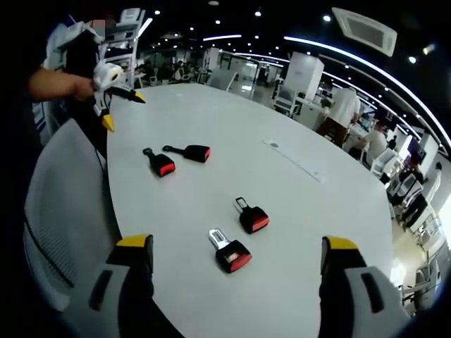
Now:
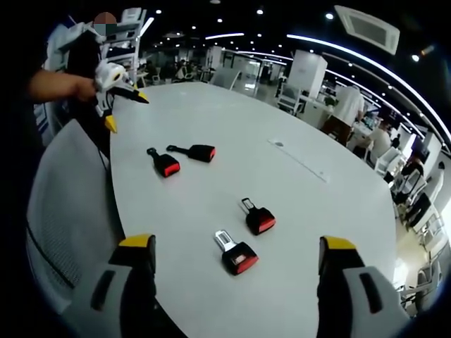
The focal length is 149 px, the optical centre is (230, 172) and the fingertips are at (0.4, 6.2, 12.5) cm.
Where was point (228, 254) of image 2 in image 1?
[222, 252]
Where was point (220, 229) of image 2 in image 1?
[214, 228]
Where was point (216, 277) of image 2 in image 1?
[211, 276]
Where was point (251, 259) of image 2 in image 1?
[244, 257]
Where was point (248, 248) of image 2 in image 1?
[241, 246]
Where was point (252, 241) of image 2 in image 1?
[246, 239]
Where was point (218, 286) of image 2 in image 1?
[212, 285]
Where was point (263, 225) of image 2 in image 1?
[257, 224]
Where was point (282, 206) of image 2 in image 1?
[277, 205]
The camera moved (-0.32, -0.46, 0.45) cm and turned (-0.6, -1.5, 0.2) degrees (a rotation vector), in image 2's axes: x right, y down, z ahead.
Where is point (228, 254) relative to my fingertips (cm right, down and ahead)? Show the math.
Same point in image 1: (222, 252)
Lens distortion: too large to triangulate
Depth by eye ≈ 21.6 cm
Right of the camera ≈ -0.3 cm
Down from the camera ≈ 13.4 cm
Offset = (right, down, depth) - fingertips = (-0.3, 13.4, 21.6) - (0.4, 6.2, 12.5) = (-0.7, 7.2, 9.1) cm
Is that point where the fingertips would close? no
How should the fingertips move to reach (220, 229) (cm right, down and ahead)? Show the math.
Same point in image 1: (214, 228)
Lens distortion: small
With the camera's turn undone = (214, 228) rotated by (0.6, 1.5, -0.2) degrees = (218, 226)
Parallax in y = 226 - 229 = -3 px, too small to triangulate
Depth by eye ≈ 27.4 cm
Right of the camera ≈ -2.0 cm
Down from the camera ≈ 11.2 cm
Offset = (right, down, depth) - fingertips = (-2.0, 11.2, 27.4) - (0.4, 6.2, 12.5) = (-2.4, 5.0, 14.9) cm
Is that point where the fingertips would close? no
